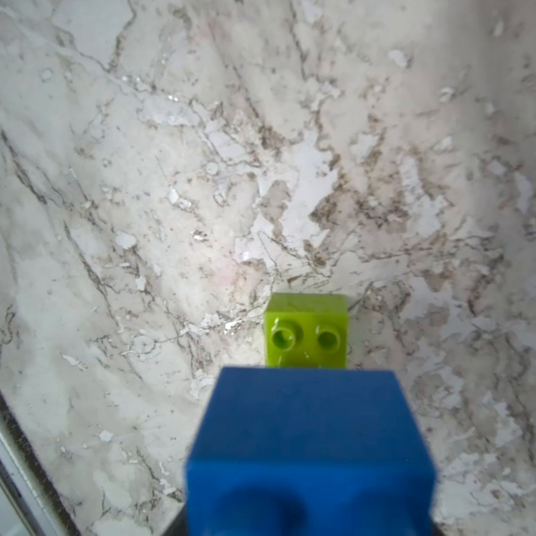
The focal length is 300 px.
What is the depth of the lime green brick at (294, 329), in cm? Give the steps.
Physical size: about 3.1 cm
Edge pixels: (263, 329), (347, 331)
Size in pixels = sqrt((347 - 263)^2 + (331 - 329)^2) = 84 px
Distance from the camera = focal length * physical size / size in pixels = 300 * 3.1 / 84 = 11.1 cm
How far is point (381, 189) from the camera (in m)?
0.116
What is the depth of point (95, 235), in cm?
13.1
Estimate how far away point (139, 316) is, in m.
0.139
